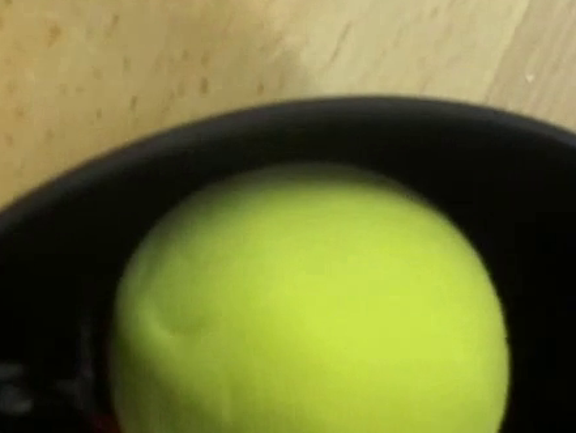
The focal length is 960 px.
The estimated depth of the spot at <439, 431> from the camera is 138 millimetres.
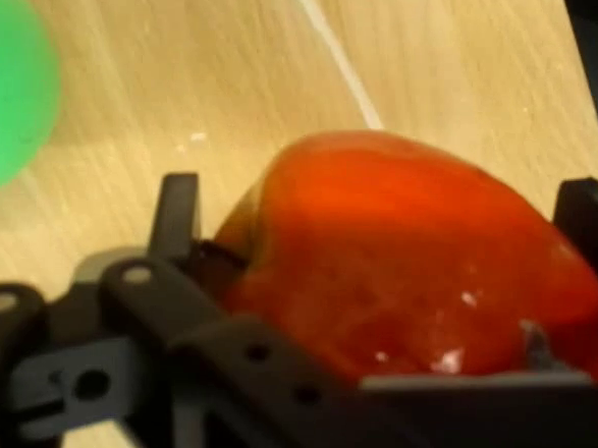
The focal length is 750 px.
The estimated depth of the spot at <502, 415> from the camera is 90 millimetres.
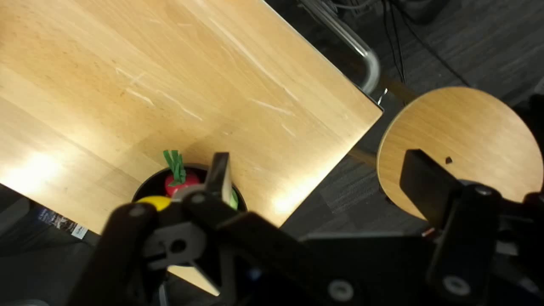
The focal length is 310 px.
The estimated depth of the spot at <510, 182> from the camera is 700 millimetres.
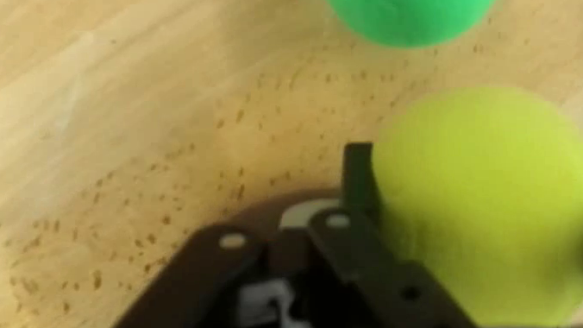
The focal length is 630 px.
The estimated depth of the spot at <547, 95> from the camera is 261 millimetres.
